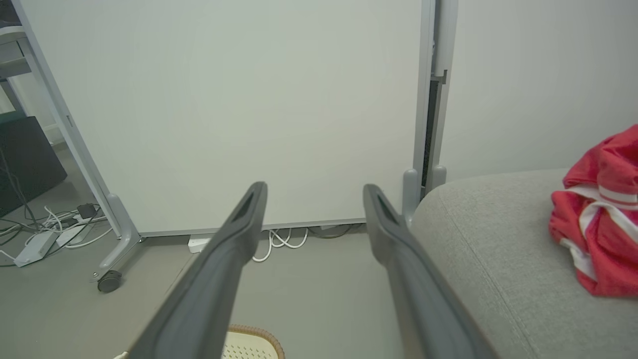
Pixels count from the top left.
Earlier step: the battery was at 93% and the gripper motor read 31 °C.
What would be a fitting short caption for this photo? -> Gripper facing a white board
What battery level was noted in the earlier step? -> The battery level was noted as 93%.
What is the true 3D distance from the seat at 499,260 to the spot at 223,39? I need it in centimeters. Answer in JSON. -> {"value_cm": 66.7}
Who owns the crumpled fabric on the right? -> The photo doesn't show who owns it, so I can't tell.
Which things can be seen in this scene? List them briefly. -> Whiteboard-like panel, cables, grey upholstered surface, red and white fabric, gripper fingers
